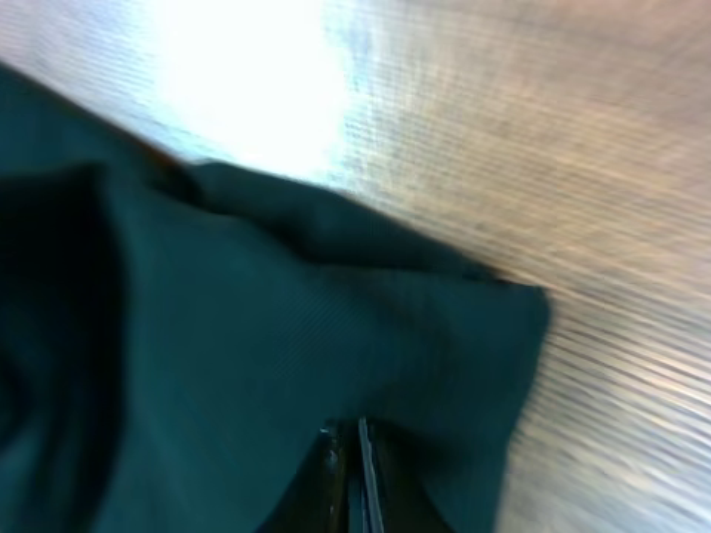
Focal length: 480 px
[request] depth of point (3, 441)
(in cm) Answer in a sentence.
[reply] The distance from the camera to point (3, 441) is 19.3 cm.
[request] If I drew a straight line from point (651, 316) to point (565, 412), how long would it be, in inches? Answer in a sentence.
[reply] From point (651, 316) to point (565, 412) it is 1.4 in.
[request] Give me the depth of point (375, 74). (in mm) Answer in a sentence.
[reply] From where the picture was taken, point (375, 74) is about 143 mm away.
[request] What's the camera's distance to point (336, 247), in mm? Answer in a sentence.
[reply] Looking through the camera, point (336, 247) is about 151 mm away.
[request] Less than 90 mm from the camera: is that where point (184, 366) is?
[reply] No
